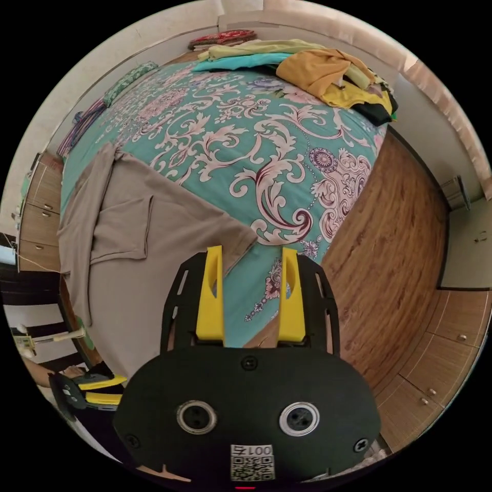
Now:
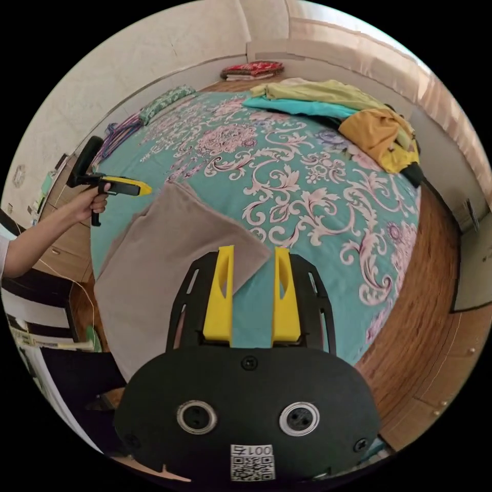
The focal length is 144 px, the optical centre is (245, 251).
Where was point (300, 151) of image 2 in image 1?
[221, 98]
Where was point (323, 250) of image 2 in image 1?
[210, 184]
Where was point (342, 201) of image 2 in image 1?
[250, 133]
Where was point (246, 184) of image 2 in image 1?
[158, 140]
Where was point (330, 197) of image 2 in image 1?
[236, 131]
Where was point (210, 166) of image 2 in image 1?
[138, 132]
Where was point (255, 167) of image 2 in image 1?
[172, 122]
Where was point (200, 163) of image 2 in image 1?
[132, 132]
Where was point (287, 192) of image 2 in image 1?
[190, 137]
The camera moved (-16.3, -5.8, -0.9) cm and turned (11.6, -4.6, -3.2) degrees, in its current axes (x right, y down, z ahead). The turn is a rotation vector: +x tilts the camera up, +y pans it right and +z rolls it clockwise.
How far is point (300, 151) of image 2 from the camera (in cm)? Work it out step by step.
Same point in image 1: (221, 98)
Lens distortion: too large to triangulate
Estimated depth ≈ 31.2 cm
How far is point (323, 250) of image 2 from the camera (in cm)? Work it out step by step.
Same point in image 1: (210, 184)
Lens distortion: too large to triangulate
Estimated depth ≈ 22.4 cm
